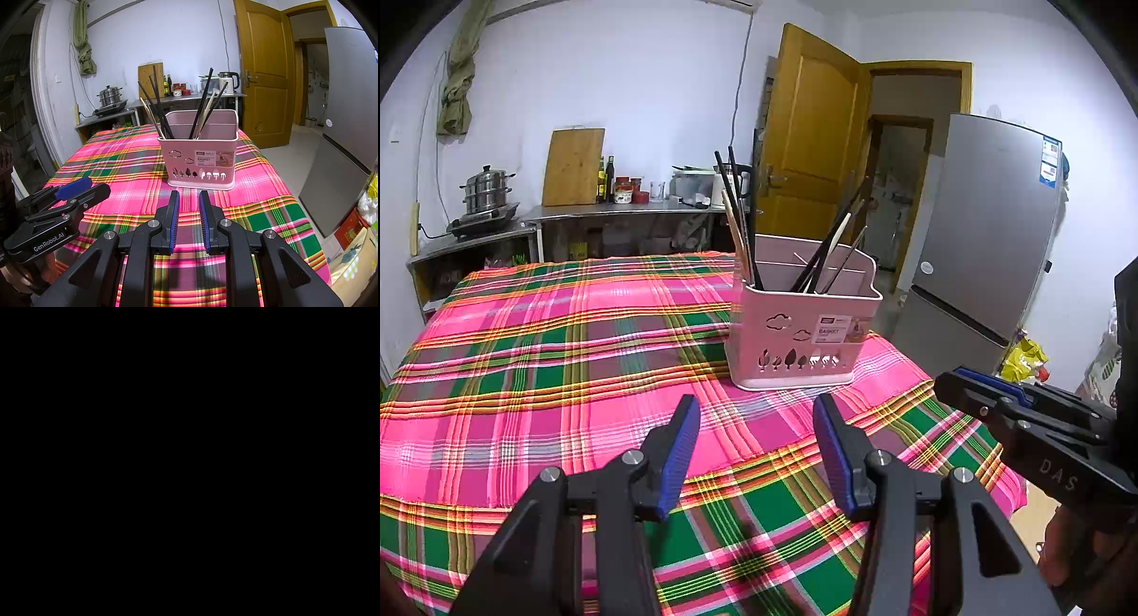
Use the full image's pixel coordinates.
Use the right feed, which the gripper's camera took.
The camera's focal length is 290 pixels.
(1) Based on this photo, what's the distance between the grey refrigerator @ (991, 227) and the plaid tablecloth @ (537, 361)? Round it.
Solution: Around 122 cm
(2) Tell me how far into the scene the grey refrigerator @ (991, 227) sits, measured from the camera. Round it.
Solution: Around 72 cm
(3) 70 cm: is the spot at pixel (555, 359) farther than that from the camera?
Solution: No
